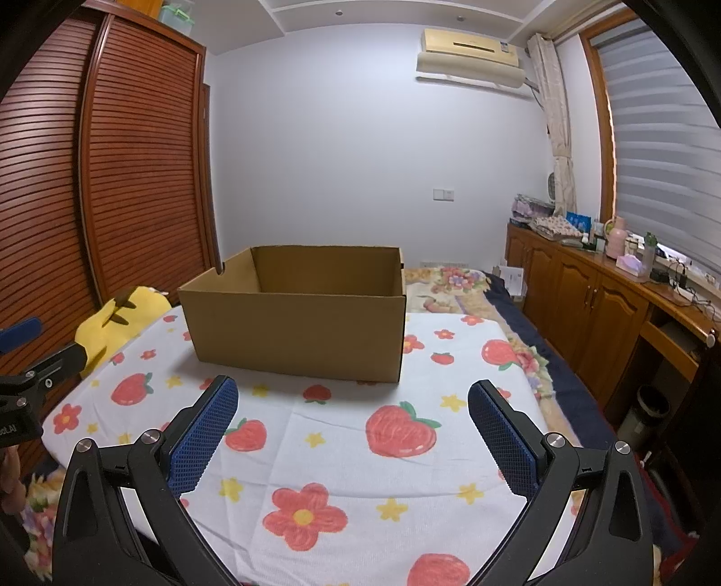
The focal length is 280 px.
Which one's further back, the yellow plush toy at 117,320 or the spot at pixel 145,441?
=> the yellow plush toy at 117,320
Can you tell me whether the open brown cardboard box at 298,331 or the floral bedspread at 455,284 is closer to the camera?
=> the open brown cardboard box
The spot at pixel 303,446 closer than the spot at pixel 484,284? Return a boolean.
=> true
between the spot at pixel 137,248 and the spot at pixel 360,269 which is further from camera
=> the spot at pixel 137,248
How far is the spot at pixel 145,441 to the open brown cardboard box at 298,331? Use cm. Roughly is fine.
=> ~27 cm
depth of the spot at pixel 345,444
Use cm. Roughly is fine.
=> ~26 cm
